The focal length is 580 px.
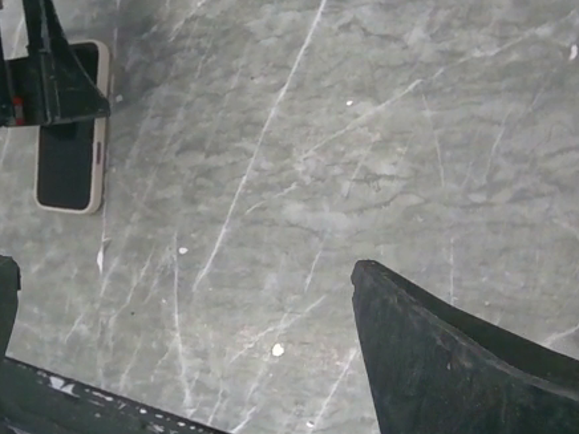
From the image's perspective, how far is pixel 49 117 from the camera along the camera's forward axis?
391 mm

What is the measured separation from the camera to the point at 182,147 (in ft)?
1.475

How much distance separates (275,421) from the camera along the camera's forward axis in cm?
42.6

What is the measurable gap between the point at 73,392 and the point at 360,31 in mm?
389

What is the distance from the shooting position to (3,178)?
0.536m

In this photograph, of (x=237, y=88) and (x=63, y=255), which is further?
(x=63, y=255)

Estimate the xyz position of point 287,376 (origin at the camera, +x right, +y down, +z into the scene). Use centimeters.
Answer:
(-0.3, 11.4, 42.0)

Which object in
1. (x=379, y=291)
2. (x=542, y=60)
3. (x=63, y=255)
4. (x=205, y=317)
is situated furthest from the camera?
(x=63, y=255)

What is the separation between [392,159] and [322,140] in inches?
1.98

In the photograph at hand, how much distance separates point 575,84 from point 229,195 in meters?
0.231

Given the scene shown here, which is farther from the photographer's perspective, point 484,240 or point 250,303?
point 250,303

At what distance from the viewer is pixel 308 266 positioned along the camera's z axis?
1.349ft

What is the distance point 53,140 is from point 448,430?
1.548 feet

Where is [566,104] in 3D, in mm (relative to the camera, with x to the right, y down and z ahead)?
(154, -64, 347)

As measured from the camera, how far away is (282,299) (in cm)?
42.0

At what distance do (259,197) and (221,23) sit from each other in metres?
0.137

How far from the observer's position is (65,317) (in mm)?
507

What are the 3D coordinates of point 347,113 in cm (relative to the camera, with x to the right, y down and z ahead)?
(3.7, -7.0, 39.6)

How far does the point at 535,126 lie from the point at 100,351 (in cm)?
37.7

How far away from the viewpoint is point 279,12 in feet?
1.353

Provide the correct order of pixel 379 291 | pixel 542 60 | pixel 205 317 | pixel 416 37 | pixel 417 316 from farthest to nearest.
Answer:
pixel 205 317
pixel 416 37
pixel 542 60
pixel 379 291
pixel 417 316

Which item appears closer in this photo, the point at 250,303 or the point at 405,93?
the point at 405,93

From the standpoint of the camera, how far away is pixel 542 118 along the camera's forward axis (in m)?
0.352
